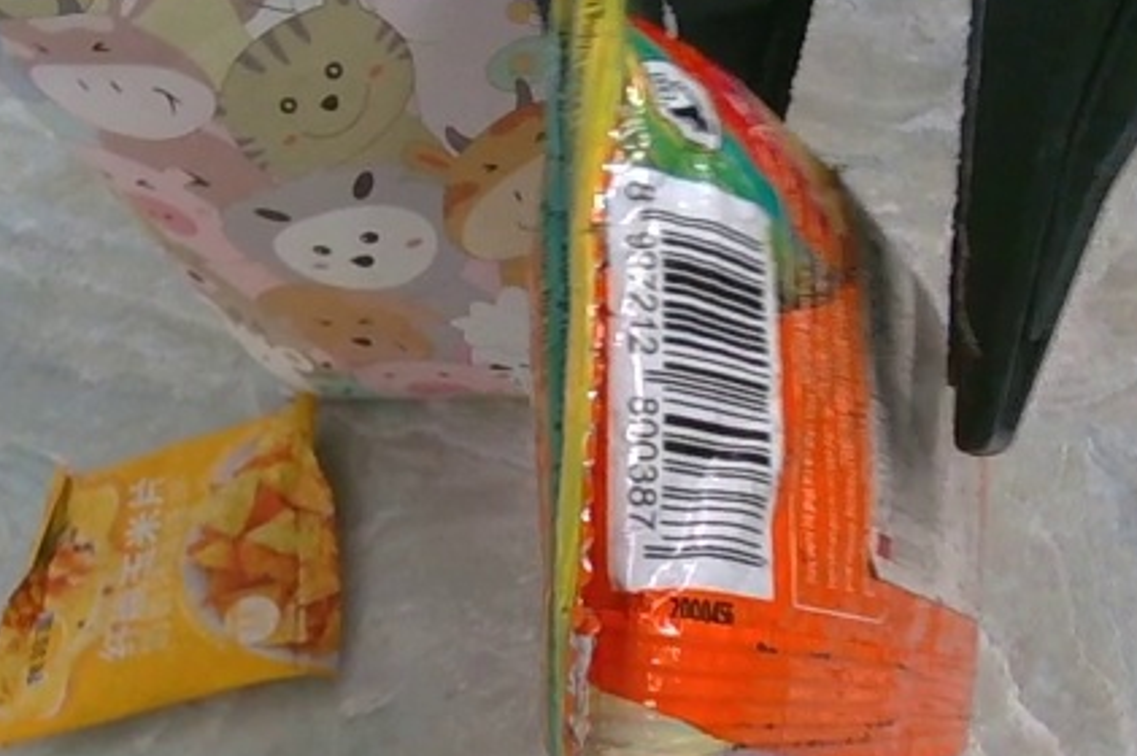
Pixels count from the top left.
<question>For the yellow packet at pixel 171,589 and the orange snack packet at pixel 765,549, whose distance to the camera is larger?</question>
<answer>That's the yellow packet.</answer>
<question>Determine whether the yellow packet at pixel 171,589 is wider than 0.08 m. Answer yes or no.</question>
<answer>yes</answer>
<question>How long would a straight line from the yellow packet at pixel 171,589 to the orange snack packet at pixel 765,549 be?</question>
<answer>Around 37.2 cm.</answer>
